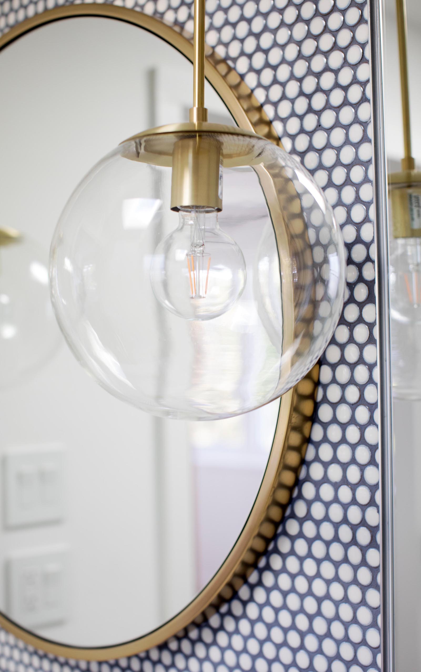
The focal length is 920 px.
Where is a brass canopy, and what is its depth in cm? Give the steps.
Location: (174, 132)
Endpoints: (120, 143), (266, 143)
Size in the image = 266 - 120 = 146 px
True size ~ 12.5 cm
Distance from the camera = focal length * true size / size in the image = 920 * 12.5 / 146 = 78.8 cm
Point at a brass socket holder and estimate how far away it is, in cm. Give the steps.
Location: (197, 173)
Endpoints: (195, 206), (198, 134)
Size in the image = sqrt((198 - 195)**2 + (206 - 134)**2) = 72 px
True size ~ 6.1 cm
Distance from the camera = focal length * true size / size in the image = 920 * 6.1 / 72 = 77.9 cm
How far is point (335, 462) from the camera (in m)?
1.094
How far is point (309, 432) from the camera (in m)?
1.122
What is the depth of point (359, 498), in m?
1.073
